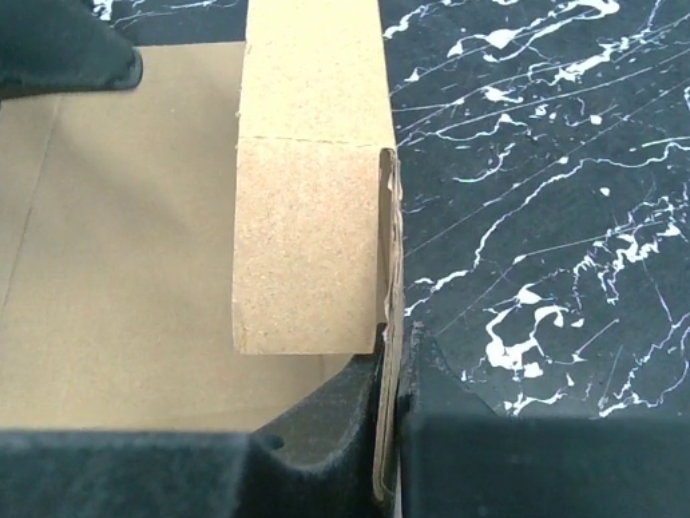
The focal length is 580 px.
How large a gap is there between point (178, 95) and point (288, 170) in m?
0.232

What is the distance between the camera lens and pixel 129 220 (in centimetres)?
28.4

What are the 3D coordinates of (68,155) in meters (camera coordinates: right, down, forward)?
(-0.135, -0.051, 0.308)

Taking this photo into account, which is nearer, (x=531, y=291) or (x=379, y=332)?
(x=379, y=332)

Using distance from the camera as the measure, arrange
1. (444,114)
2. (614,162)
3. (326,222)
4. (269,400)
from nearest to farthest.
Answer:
(326,222) < (269,400) < (614,162) < (444,114)

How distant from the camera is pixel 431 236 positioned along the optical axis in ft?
0.876

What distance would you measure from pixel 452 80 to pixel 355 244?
9.06 inches

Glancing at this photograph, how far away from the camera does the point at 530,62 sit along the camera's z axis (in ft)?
1.060

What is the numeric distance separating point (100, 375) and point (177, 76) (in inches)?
6.70

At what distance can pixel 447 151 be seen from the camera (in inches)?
11.54

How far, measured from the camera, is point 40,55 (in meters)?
0.194

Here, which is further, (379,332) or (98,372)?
(98,372)

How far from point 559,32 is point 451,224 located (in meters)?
0.157

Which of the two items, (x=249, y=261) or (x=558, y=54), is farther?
(x=558, y=54)

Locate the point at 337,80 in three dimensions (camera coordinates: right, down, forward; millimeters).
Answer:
(-1, -38, 127)

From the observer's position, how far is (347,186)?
118mm

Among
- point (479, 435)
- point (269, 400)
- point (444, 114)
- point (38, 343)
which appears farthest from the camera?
point (444, 114)

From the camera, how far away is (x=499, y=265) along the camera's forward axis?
256 millimetres

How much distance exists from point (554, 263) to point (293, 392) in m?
0.127

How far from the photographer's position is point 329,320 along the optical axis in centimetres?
11.9

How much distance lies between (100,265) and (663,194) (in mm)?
266

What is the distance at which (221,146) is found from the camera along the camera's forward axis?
30.4 cm

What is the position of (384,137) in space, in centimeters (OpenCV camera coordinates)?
(0.8, -2.5, 12.0)
